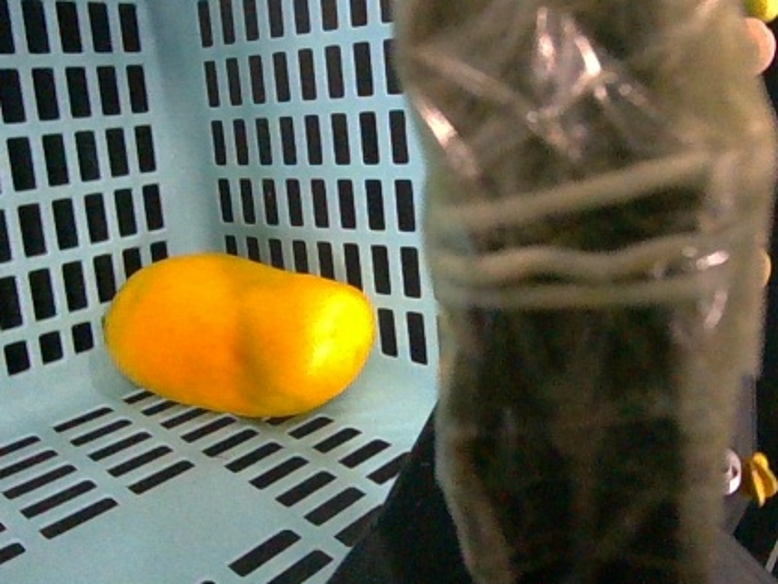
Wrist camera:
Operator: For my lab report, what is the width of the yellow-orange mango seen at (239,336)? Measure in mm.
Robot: 63
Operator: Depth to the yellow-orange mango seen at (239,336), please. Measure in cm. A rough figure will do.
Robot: 30
